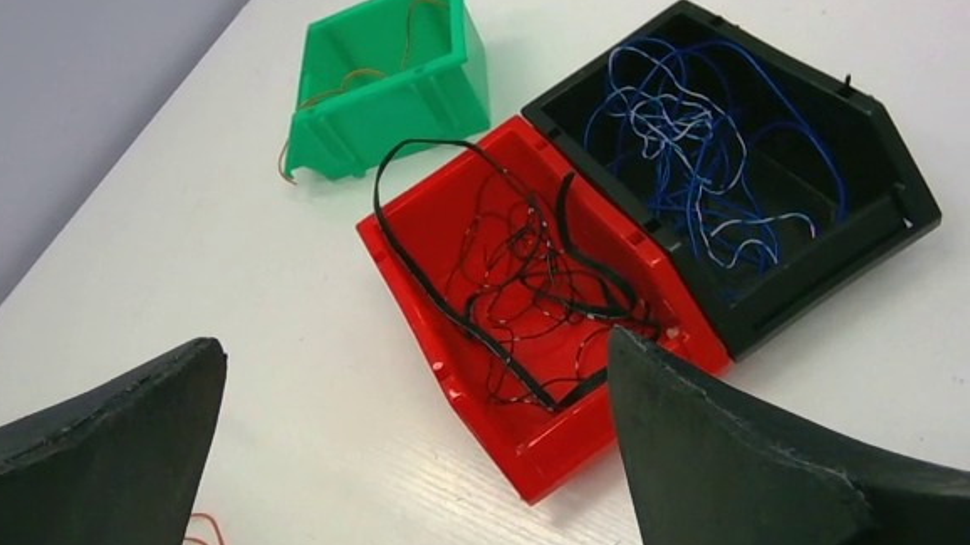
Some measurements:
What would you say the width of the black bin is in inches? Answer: 4.7 in
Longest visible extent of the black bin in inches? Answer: 7.1 in
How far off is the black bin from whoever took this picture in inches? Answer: 12.2 in
